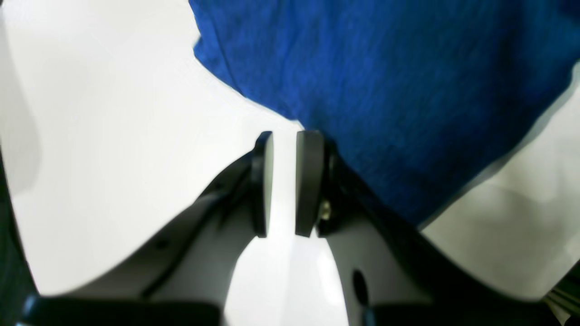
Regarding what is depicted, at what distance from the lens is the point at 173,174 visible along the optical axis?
0.19 meters

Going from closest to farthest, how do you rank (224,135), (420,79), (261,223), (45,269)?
1. (261,223)
2. (420,79)
3. (224,135)
4. (45,269)

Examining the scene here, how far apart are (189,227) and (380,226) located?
50 millimetres

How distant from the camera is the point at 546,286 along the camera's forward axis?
0.11 metres

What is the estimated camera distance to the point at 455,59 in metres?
0.13

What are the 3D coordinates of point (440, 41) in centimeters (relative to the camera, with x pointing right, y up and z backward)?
(7.7, 6.6, -13.0)

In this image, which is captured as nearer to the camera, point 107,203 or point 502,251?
point 502,251

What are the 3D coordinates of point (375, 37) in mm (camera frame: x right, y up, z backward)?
(47, 74, -142)

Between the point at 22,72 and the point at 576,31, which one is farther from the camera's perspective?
the point at 22,72

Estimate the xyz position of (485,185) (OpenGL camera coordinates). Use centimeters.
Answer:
(9.2, -1.0, -11.9)

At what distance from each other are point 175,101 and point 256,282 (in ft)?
0.49

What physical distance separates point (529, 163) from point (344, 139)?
0.09m

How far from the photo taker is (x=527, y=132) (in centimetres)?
11.4

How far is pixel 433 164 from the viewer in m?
0.13

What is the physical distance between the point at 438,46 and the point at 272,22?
0.351 feet

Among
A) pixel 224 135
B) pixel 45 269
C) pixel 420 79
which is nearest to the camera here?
pixel 420 79

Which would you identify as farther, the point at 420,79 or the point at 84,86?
the point at 84,86

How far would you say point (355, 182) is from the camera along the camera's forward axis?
86mm

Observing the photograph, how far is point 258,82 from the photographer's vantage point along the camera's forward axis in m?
0.17

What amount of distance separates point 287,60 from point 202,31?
81mm

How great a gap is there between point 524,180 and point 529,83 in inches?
1.80

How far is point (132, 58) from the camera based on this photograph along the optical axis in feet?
0.73

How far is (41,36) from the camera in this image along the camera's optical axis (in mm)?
290
